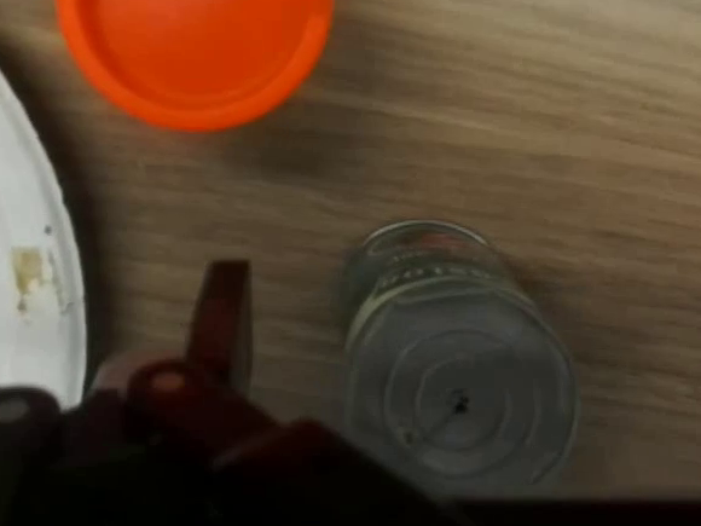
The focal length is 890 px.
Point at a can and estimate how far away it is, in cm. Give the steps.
Position in the image: (462, 385)
Opposite edges: (345, 363), (567, 352)
Span in pixels = sqrt((567 - 345)**2 + (363 - 352)**2) = 222 px
Physical span ~ 4.1 cm
Distance = focal length * physical span / span in pixels = 890 * 4.1 / 222 = 16.4 cm
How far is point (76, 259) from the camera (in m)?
0.207
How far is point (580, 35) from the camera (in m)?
0.216
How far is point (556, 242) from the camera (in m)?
0.224
